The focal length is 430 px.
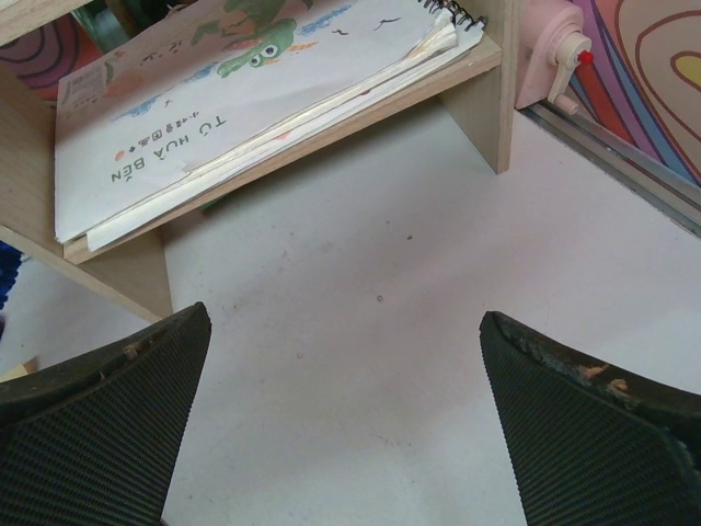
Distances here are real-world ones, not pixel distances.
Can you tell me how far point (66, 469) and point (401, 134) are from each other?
1.306 feet

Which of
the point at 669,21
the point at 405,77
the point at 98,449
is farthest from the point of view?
the point at 669,21

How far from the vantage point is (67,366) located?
91 millimetres

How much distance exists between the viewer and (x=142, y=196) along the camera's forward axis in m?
0.27

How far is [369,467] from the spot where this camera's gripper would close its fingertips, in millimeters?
184

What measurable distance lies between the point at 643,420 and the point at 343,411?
10.28 inches

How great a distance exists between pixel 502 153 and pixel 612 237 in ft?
0.35

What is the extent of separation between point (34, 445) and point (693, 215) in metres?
0.40

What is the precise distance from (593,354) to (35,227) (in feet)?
1.21

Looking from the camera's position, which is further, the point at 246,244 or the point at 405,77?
the point at 246,244

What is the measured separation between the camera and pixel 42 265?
0.46m

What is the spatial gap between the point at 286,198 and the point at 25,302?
29.3cm

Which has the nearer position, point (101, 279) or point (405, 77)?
point (405, 77)

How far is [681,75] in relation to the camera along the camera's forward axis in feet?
1.07

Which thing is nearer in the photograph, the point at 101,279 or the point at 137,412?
the point at 137,412

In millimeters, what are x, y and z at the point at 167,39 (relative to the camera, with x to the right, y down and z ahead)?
(-149, -186, 351)

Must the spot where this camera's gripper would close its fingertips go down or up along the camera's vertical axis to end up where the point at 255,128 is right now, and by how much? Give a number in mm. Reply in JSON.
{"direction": "up", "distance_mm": 103}

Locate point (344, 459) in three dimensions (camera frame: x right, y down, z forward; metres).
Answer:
(-0.003, 0.132, 0.296)

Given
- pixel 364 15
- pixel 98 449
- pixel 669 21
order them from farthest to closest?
pixel 669 21 → pixel 364 15 → pixel 98 449

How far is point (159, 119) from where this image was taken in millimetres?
297

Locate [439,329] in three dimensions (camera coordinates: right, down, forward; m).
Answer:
(0.067, 0.046, 0.323)

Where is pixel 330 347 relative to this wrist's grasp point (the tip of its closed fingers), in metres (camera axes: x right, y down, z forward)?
(-0.013, 0.045, 0.188)

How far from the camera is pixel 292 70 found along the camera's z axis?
11.07 inches

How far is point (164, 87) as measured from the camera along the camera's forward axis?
31.4cm

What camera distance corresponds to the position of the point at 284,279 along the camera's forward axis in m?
0.38

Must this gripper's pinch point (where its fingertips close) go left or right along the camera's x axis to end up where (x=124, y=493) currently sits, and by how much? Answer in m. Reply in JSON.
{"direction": "left", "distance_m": 0.048}

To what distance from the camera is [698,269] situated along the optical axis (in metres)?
0.30
